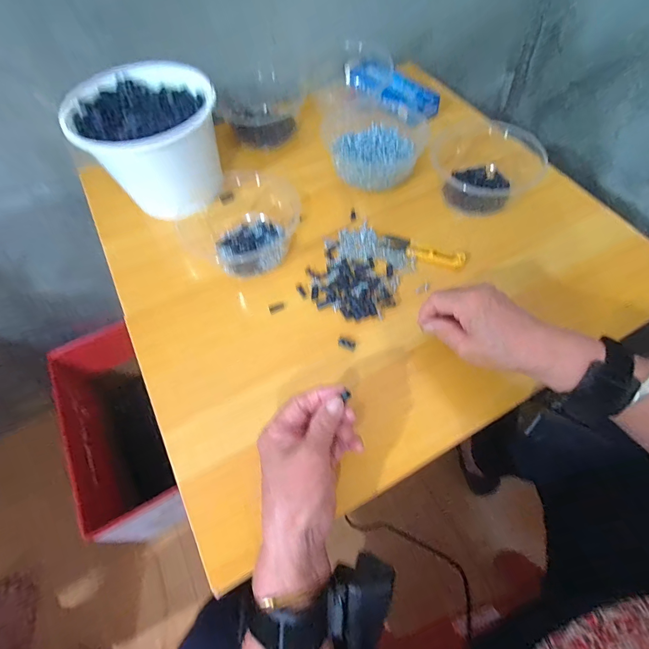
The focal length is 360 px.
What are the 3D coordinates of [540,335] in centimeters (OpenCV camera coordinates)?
(17.4, 1.0, 27.8)

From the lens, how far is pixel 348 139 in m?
0.523

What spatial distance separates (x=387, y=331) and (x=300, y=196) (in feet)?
0.798

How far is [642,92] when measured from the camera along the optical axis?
63.8 cm

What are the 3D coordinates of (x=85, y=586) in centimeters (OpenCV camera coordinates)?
(-48.1, 53.5, 74.0)

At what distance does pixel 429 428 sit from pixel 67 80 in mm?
621

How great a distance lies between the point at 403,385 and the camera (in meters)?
0.346

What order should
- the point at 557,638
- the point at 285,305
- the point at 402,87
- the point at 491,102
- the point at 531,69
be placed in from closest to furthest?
the point at 557,638
the point at 285,305
the point at 402,87
the point at 531,69
the point at 491,102

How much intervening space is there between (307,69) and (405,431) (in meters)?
0.543

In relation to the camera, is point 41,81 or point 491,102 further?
point 491,102

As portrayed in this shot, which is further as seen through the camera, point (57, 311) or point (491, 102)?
point (491, 102)

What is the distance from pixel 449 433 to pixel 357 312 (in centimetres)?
15.8

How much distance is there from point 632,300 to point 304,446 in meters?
0.401

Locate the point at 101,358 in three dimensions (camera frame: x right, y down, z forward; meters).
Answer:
(-0.467, 0.075, 0.790)

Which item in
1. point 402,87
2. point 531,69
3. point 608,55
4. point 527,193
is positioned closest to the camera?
point 527,193

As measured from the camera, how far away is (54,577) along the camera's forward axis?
0.747 m

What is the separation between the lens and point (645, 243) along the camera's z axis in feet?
1.358

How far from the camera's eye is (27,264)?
0.660 m

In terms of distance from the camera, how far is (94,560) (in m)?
0.768

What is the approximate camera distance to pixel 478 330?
295 mm

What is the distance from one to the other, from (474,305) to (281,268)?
233 millimetres

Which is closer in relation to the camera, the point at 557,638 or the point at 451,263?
the point at 557,638

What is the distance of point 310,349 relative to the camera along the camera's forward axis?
1.273 feet
